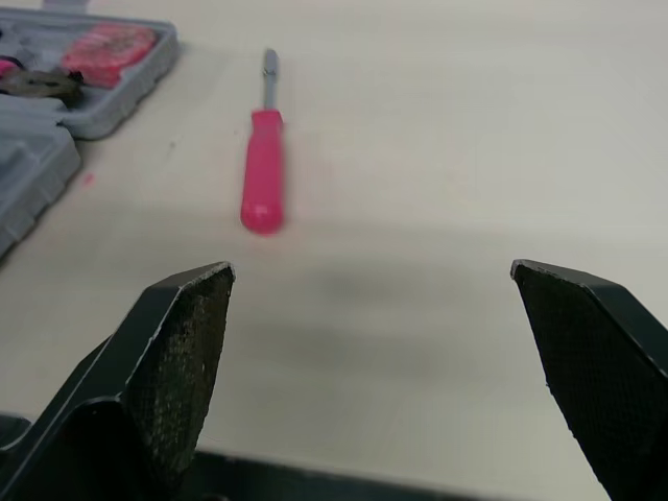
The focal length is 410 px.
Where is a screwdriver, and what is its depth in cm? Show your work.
Location: (263, 167)
Edges: (248, 141), (283, 141)
Span in pixels = 283 - 248 = 35 px
Actual span ≈ 2.0 cm
Distance = focal length * actual span / span in pixels = 410 * 2.0 / 35 = 23.4 cm
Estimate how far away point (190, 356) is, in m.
0.073
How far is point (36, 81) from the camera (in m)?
0.259
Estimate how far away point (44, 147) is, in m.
0.223
